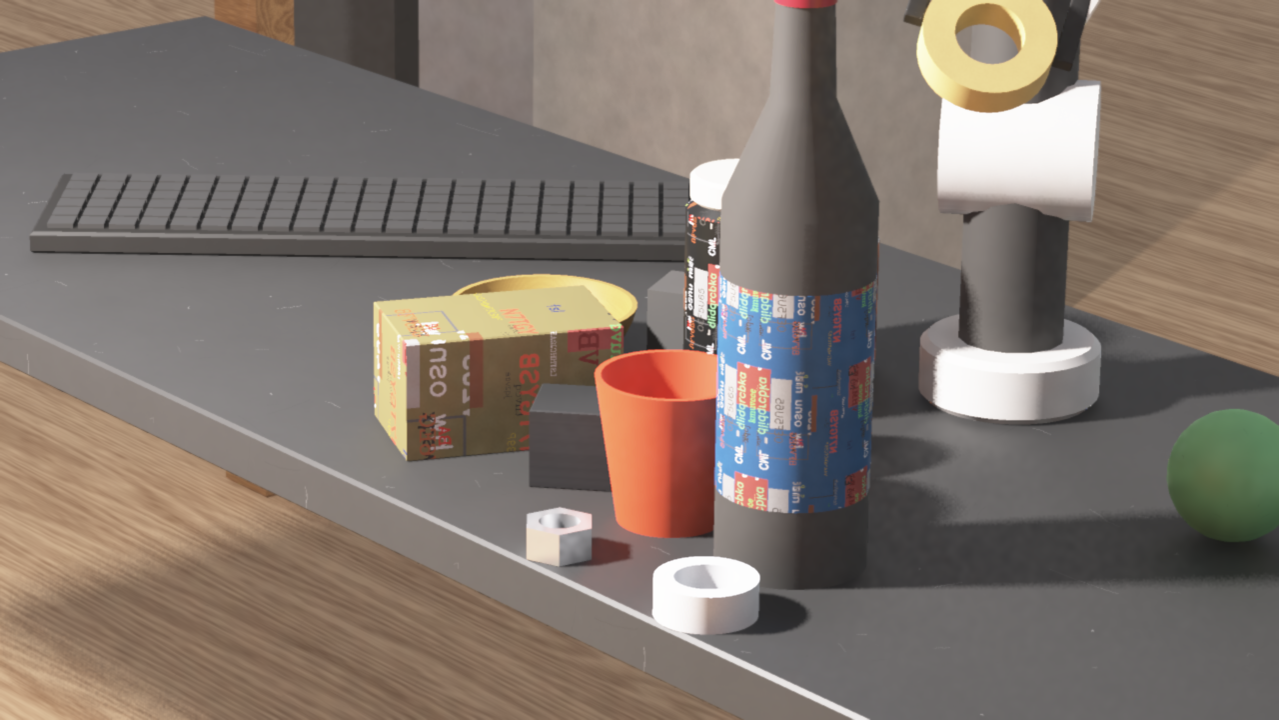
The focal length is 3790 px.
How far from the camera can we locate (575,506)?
1.943 metres

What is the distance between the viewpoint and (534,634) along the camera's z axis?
3587mm

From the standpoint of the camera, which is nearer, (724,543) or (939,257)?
(724,543)

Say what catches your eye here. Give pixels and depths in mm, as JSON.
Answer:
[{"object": "ball", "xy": [1227, 475], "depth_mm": 1871}, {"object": "cube", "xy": [568, 439], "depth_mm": 1956}]

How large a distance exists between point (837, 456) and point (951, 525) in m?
0.124

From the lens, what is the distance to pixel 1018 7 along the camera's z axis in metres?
1.721

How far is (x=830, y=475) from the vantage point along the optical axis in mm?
1826

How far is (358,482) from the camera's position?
6.472ft

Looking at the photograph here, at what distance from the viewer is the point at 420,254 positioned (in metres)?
2.333

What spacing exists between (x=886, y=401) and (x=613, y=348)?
6.93 inches

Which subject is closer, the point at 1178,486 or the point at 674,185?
the point at 1178,486

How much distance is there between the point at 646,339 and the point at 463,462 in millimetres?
178

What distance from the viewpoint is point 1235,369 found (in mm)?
2159

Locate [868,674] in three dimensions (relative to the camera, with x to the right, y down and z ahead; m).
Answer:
(0.106, 0.145, 1.747)

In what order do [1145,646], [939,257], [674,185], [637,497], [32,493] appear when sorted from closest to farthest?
1. [1145,646]
2. [637,497]
3. [674,185]
4. [32,493]
5. [939,257]

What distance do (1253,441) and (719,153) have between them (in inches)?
95.50

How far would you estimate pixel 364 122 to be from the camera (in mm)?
2628

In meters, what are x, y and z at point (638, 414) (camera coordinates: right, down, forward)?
(-0.001, 0.027, 1.876)
